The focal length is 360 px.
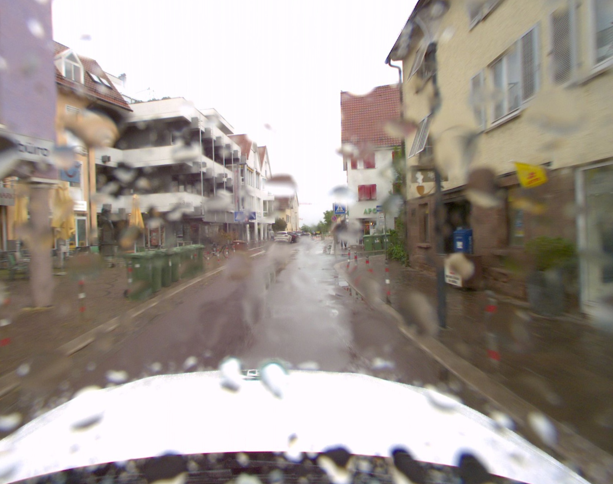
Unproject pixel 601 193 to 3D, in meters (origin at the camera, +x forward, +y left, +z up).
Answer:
(6.71, -4.72, 0.81)

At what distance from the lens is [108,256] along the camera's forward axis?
50.9 ft

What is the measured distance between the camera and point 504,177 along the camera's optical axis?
8.43m

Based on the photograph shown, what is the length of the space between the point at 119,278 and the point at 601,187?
12.2 metres

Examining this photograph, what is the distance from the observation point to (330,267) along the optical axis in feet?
54.0

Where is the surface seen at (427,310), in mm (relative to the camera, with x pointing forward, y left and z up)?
(7104, -2154, -1238)

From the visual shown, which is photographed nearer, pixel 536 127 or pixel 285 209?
pixel 536 127

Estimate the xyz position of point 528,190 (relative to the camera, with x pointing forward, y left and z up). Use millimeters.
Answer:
(7721, -4191, 993)

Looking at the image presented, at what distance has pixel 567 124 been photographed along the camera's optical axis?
663 cm

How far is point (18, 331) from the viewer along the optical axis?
503cm

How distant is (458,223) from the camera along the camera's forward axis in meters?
12.0

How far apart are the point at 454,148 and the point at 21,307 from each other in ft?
37.4

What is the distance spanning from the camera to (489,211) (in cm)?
908

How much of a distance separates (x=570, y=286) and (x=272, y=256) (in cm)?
1728

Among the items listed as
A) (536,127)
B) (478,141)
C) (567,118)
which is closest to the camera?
(567,118)

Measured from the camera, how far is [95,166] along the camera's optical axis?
25211 millimetres

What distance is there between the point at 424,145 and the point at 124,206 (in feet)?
74.3

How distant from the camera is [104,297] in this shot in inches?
316

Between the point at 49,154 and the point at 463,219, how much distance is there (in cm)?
1109

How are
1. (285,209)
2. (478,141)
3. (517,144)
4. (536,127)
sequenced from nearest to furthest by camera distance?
(536,127) → (517,144) → (478,141) → (285,209)

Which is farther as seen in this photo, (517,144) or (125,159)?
(125,159)

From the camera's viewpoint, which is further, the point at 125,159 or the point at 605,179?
the point at 125,159

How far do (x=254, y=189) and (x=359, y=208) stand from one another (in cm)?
2368
